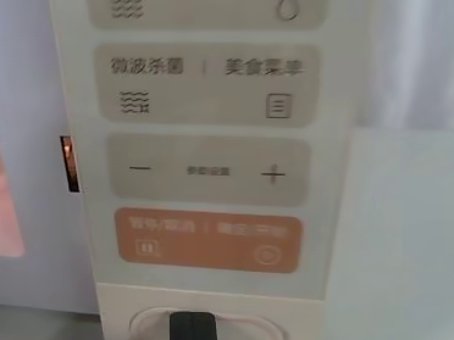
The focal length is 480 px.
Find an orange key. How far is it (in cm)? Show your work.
Location: (208, 240)
Opposite edges: (116, 235), (300, 245)
Size in the image = √((300 − 116)² + (245 − 235)²) = 184 px
True size ≈ 5.9 cm
Distance = focal length × true size / size in the image = 480 × 5.9 / 184 = 15.4 cm
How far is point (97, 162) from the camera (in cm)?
14.6
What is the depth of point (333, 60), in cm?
11.9
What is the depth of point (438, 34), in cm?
43.8
